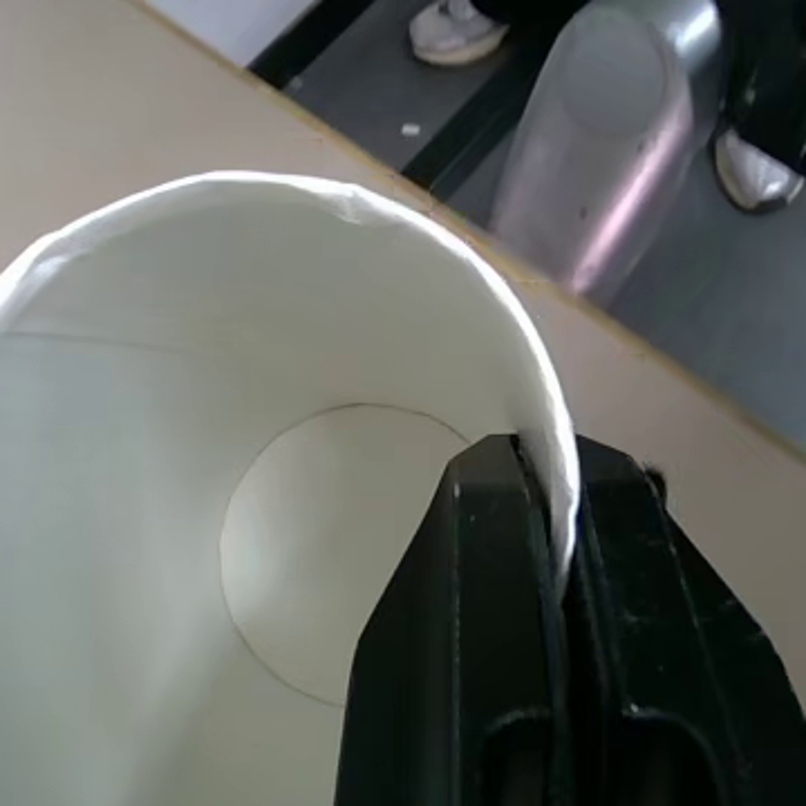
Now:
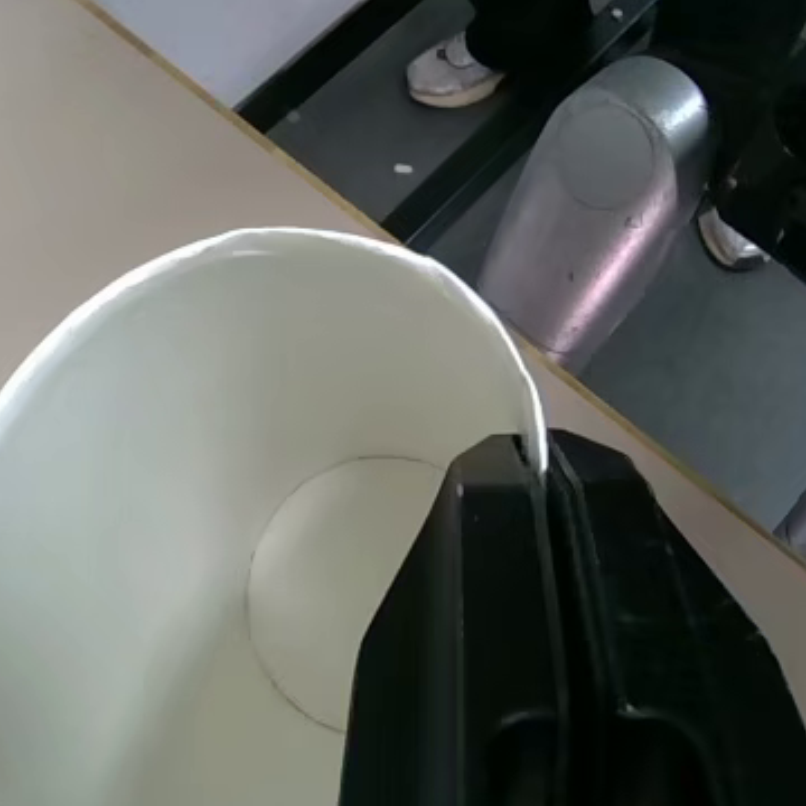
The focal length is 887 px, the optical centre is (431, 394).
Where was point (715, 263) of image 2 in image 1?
[733, 205]
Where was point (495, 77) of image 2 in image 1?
[500, 29]
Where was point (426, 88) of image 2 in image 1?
[429, 45]
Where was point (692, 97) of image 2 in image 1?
[704, 7]
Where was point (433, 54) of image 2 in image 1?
[435, 10]
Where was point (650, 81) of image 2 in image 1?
out of view
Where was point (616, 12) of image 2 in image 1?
out of view
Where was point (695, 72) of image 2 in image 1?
out of view
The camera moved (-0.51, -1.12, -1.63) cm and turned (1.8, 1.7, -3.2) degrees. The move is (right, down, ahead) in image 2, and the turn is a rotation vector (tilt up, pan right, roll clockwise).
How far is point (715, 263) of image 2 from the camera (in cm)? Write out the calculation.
In image 1: (733, 205)
Lens distortion: small
Without the rotation = (733, 205) rotated by (-1.8, -1.7, 3.2) degrees = (711, 252)
Parallax in y = 252 - 263 = -11 px
Pixels from centre = 252 - 394 = -142 px
Depth = (focal length * move down - pixels from centre * move ahead) / parallax = (887 * (-1.12) - (-142) * (-1.63)) / (-11) = (-993.44 - 231.46) / (-11) = -1224.9 / (-11) = 111.4 cm
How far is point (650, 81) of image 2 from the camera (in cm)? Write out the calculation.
In image 1: out of view, so can't triangulate
Depth: about 38.2 cm
